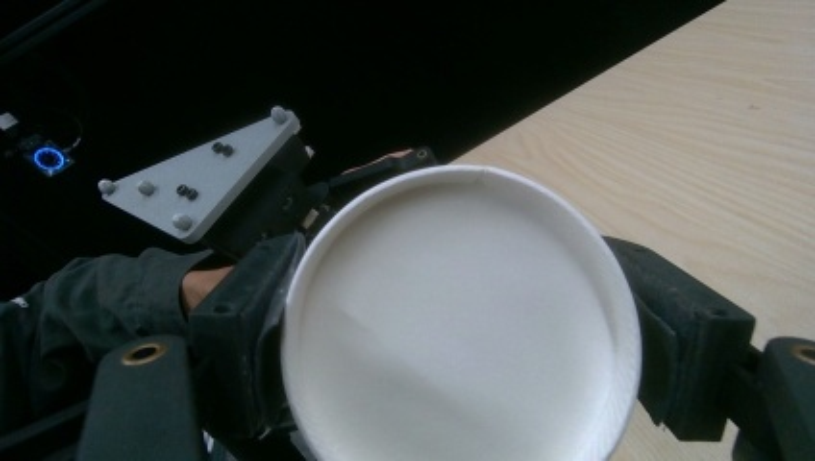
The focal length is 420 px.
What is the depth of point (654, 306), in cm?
7.8
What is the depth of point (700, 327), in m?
0.068
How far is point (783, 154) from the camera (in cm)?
29.1
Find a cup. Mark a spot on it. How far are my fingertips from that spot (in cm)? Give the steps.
Where the fingertips would meet: pixel (439, 254), depth ≈ 11.2 cm
Cup: pixel (452, 317), depth ≈ 7.2 cm
Forward = object depth - fingertip depth = 7.2 - 11.2 = -4.0 cm
Right of the fingertips ≈ -0.1 cm
Down from the fingertips ≈ 0.9 cm
Distance = sqrt(forward^2 + right^2 + down^2) = sqrt((-4.0)^2 + (-0.1)^2 + 0.9^2) = 4.1 cm
